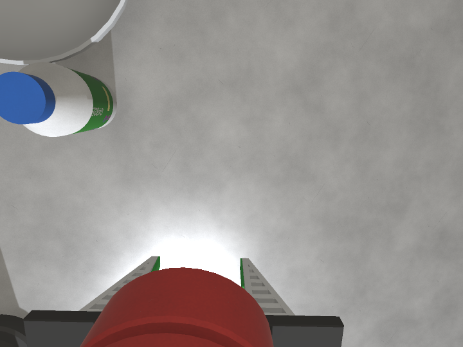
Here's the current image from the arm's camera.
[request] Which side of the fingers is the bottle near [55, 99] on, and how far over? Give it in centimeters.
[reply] Around 9.4 centimeters to the left.
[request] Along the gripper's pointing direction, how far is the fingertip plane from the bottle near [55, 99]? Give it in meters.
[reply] About 0.034 meters along the axis.
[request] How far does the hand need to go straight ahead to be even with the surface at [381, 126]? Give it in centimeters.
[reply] 18.4 centimeters ahead.
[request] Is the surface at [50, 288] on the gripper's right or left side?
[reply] Left, as far as I can tell.
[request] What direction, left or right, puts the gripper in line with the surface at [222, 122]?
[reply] Right.
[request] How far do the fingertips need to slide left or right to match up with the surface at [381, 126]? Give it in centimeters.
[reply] It's 19.8 centimeters to the right.
